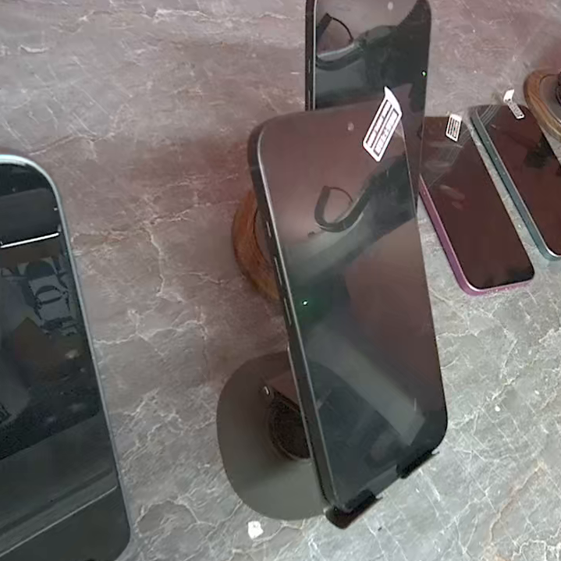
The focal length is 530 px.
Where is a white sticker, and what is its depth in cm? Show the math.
Location: (386, 117)
Opposite edges: (371, 155), (395, 97)
Apparent size = sqrt((395 - 371)^2 + (155 - 97)^2) = 63 px
Physical size ≈ 2.6 cm
Depth = focal length * physical size / apparent size = 530 * 2.6 / 63 = 21.9 cm
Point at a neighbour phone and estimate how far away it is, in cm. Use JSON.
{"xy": [464, 204], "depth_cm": 40.2}
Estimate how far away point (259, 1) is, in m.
0.42
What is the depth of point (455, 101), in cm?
47.3
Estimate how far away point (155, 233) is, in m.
0.30
